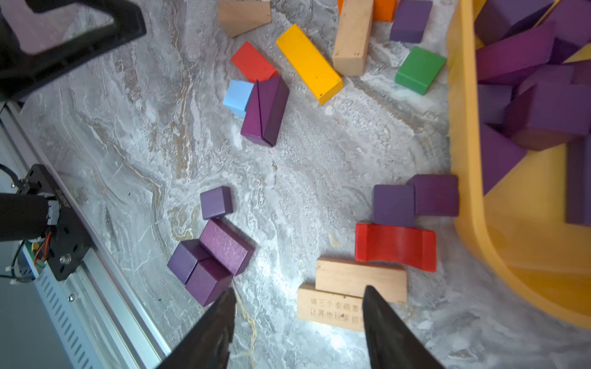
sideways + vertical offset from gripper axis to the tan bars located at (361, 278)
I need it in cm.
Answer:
5.5 centimetres to the right / 6.1 centimetres down
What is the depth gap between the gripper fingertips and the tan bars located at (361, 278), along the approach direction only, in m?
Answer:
Roughly 0.062 metres
